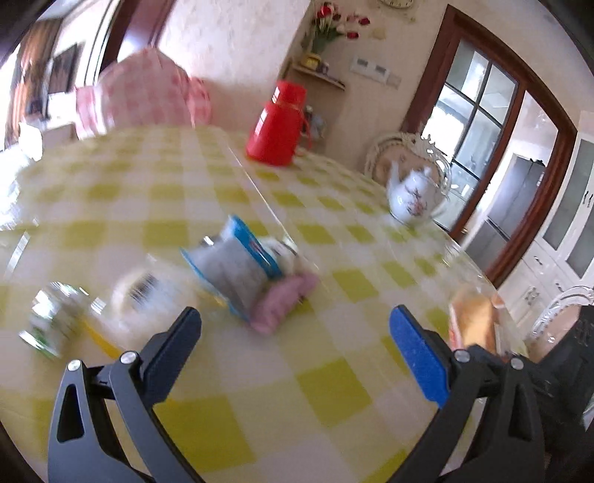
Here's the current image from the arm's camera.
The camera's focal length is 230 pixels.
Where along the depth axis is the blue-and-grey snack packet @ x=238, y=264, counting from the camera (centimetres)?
19.1
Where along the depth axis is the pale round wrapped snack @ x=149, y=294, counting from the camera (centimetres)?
13.1
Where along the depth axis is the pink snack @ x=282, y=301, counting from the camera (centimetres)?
20.3
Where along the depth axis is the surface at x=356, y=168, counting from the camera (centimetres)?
139.8
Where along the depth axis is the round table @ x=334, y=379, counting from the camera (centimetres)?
17.3
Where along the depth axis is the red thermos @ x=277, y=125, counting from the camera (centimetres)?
53.5
